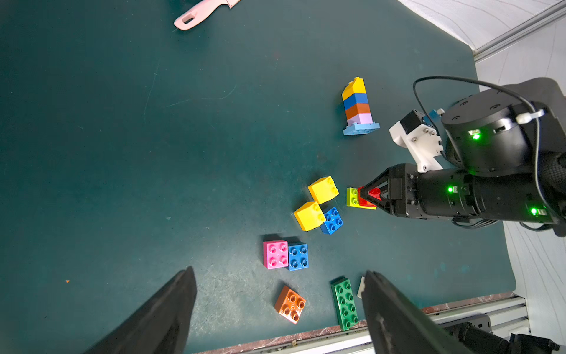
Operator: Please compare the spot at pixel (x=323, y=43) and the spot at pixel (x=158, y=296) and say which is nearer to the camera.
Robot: Between the spot at pixel (x=323, y=43) and the spot at pixel (x=158, y=296), the one more in the foreground is the spot at pixel (x=158, y=296).
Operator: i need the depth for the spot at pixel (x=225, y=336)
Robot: The distance from the camera to the spot at pixel (x=225, y=336) comes out to 25.1 centimeters.
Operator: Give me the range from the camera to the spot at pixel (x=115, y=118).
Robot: Relative to the camera, the spot at pixel (x=115, y=118) sits at a depth of 24.1 centimeters.
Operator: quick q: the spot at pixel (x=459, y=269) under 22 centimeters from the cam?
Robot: no
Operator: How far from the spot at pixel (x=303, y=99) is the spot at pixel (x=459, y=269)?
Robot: Straight-line distance, the spot at pixel (x=459, y=269) to the spot at pixel (x=303, y=99): 49.9 centimeters.
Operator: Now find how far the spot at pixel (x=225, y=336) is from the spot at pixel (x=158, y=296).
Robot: Measured point to point, the spot at pixel (x=158, y=296) and the spot at pixel (x=225, y=336) are 23.0 centimeters apart.
